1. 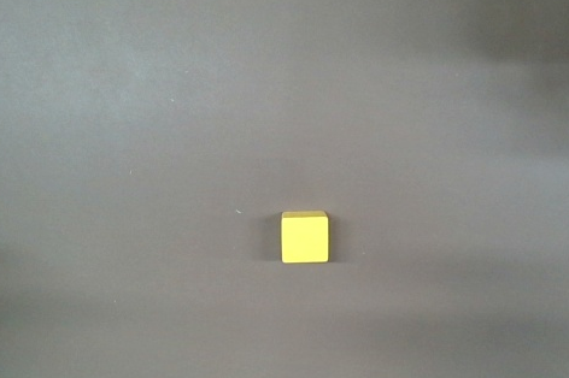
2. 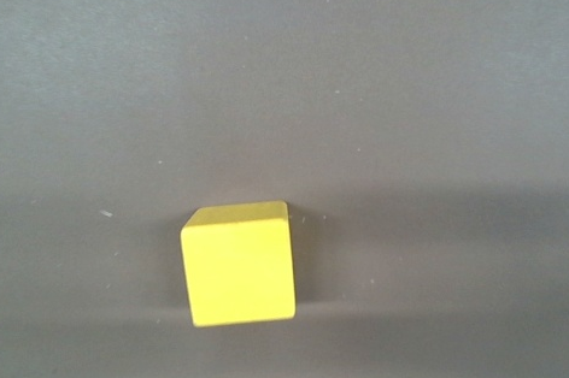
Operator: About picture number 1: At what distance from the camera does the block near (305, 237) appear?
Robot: 49.8 centimeters or so.
